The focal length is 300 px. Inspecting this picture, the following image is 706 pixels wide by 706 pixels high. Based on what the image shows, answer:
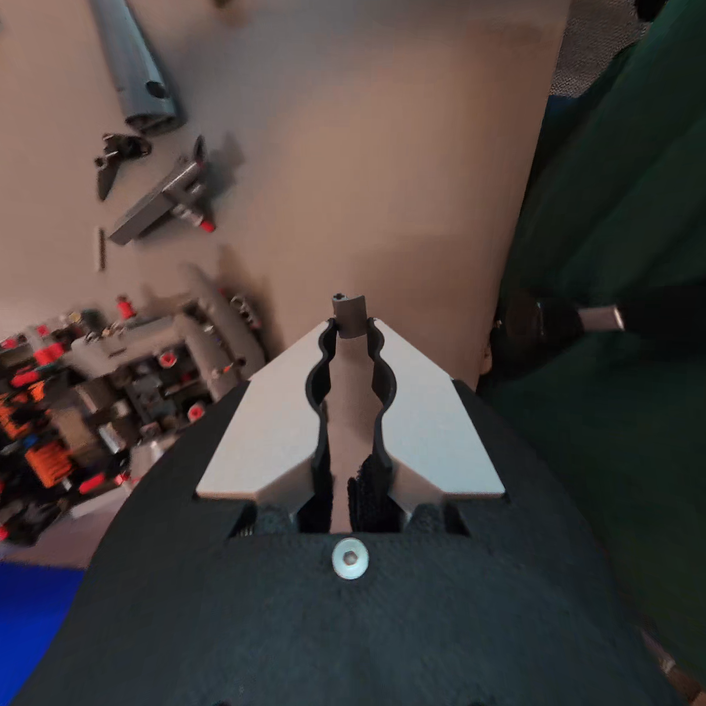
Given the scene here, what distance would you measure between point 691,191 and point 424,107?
128 mm

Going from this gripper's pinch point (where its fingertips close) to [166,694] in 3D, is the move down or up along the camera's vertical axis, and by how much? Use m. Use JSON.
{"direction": "down", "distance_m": 0.058}

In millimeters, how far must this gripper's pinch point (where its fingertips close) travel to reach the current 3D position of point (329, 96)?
123

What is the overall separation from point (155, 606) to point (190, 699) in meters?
0.013

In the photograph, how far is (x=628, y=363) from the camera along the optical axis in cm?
10.9

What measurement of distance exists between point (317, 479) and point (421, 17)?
8.72 inches

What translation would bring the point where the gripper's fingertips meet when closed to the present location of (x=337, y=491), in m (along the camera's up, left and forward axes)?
(-0.116, 0.012, 0.064)

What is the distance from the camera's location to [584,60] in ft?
2.466

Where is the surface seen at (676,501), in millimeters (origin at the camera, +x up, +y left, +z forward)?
(-49, -107, 98)

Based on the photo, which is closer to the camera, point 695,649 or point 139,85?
point 695,649

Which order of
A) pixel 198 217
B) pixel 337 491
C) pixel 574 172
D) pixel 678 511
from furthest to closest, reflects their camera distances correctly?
1. pixel 337 491
2. pixel 198 217
3. pixel 574 172
4. pixel 678 511

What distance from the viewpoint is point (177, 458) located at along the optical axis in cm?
7.0

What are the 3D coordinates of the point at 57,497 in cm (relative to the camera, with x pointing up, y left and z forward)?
(-9.6, 19.5, 19.6)

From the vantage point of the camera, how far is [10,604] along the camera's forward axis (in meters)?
0.197

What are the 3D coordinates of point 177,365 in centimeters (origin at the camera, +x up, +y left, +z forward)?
(-0.7, 9.8, 16.5)

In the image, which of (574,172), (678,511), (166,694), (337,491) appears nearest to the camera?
(166,694)

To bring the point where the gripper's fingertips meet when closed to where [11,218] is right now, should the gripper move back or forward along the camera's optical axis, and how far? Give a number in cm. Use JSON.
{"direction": "forward", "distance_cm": 1.9}

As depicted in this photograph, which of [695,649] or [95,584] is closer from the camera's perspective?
[95,584]

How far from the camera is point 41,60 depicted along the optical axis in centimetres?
15.3

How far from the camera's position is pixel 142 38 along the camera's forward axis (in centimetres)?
15.0

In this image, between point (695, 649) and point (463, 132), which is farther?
point (463, 132)

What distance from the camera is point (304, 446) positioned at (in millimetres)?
73

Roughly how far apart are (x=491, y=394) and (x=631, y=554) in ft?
0.311

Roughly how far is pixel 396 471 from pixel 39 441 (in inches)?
8.27

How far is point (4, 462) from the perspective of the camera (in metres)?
0.166

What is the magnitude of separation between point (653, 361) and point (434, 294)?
4.15 inches

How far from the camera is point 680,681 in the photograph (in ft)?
4.236
